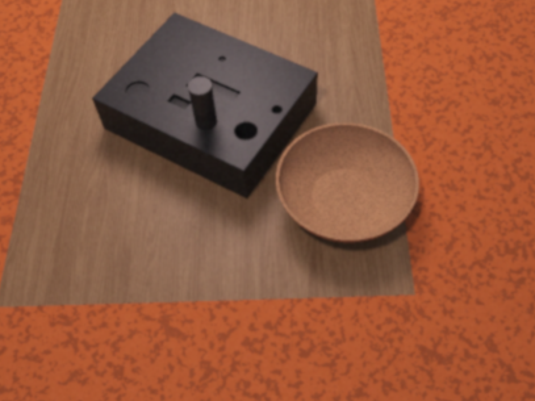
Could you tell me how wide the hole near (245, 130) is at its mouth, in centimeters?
2.3
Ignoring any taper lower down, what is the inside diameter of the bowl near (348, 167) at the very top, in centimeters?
13.0
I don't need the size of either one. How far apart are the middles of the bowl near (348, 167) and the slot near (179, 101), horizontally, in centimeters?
18.5
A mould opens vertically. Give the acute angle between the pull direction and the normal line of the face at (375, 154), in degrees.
39
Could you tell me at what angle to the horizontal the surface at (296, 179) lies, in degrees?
36
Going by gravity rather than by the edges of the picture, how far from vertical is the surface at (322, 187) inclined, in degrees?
89
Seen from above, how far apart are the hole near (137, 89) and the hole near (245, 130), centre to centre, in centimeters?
12.4
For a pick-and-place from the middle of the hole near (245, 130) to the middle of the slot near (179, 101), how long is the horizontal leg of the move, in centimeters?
7.8
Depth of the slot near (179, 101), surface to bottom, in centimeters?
0.6
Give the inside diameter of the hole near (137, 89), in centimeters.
2.4
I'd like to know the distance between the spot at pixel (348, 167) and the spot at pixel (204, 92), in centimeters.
16.7
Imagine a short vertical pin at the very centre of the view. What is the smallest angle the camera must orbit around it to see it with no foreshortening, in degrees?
57
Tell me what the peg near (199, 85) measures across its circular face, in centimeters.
2.2
